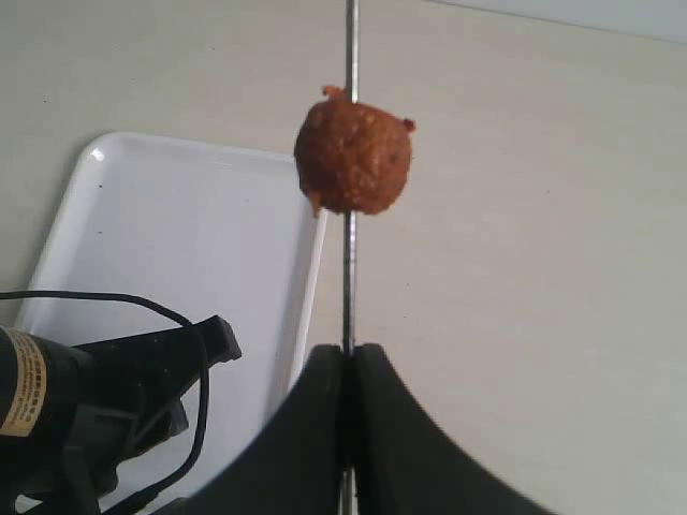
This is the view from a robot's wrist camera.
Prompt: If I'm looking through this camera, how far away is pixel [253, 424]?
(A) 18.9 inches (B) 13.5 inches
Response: B

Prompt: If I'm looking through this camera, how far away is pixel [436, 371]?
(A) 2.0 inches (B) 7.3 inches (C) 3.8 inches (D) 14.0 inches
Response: D

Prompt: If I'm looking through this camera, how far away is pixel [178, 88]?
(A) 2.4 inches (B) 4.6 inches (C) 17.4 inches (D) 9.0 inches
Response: C

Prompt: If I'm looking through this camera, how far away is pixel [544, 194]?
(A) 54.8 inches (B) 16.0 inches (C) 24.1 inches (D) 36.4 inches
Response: B

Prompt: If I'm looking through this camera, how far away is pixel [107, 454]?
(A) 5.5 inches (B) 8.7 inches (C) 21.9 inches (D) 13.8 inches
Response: B

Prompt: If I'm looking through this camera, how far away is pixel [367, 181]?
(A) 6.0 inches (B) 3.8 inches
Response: B

